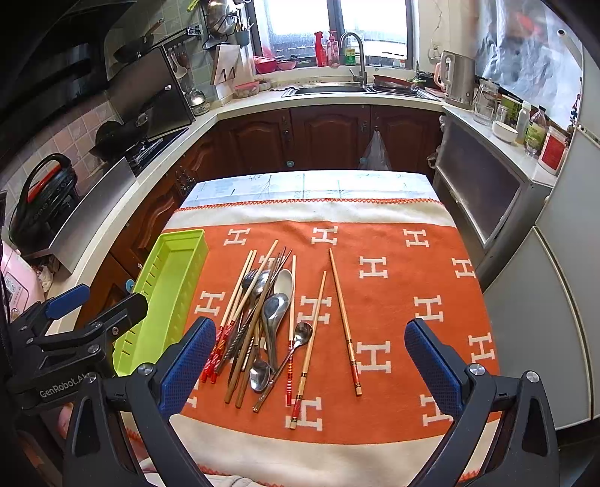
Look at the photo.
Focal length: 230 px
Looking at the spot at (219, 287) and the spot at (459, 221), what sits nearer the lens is the spot at (219, 287).
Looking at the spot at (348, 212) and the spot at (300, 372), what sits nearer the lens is the spot at (300, 372).
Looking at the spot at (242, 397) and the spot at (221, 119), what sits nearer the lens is the spot at (242, 397).
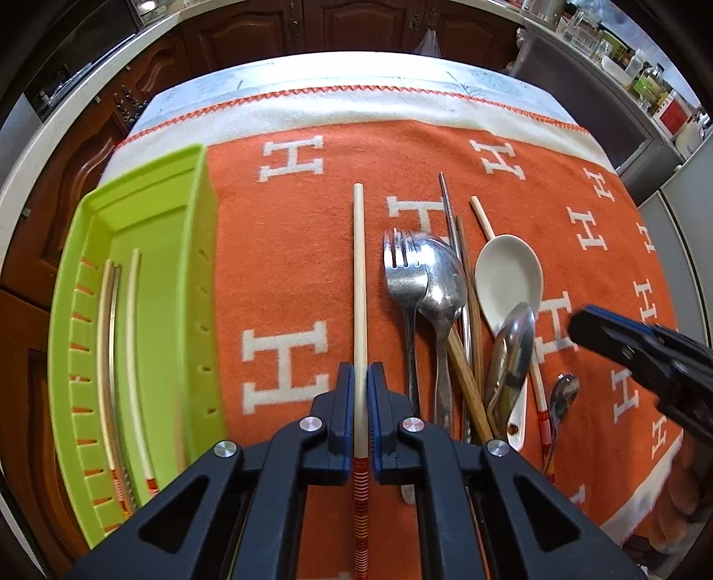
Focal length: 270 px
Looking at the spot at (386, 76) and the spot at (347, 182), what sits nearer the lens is the spot at (347, 182).
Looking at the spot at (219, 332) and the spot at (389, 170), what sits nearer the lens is the spot at (219, 332).
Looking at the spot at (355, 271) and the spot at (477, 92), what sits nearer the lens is the spot at (355, 271).
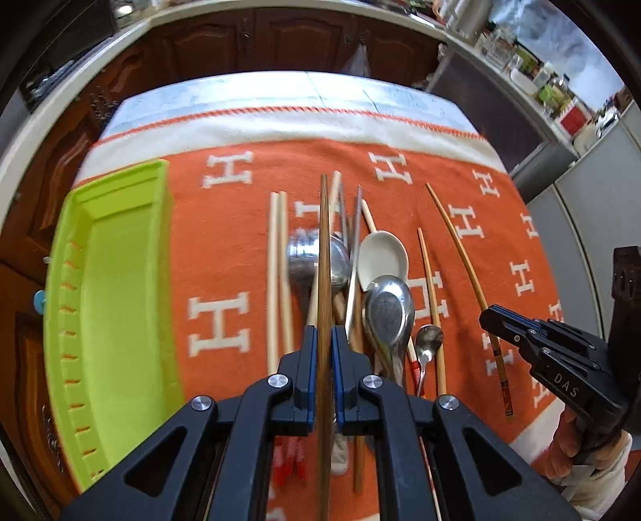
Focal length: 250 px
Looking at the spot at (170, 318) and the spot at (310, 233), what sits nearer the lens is the spot at (170, 318).
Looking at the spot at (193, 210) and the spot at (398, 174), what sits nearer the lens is the spot at (193, 210).
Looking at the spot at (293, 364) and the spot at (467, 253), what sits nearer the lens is the spot at (293, 364).
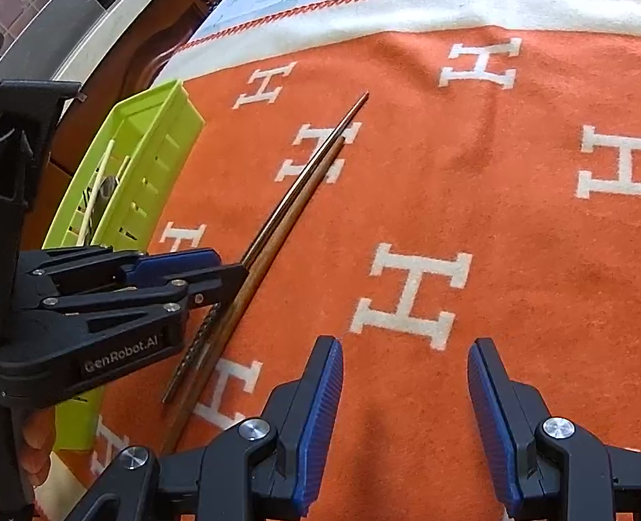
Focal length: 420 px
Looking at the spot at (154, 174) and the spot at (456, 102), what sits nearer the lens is the spot at (456, 102).
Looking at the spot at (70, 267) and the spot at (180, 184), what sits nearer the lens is the spot at (70, 267).
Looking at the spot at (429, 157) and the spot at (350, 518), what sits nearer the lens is the spot at (350, 518).
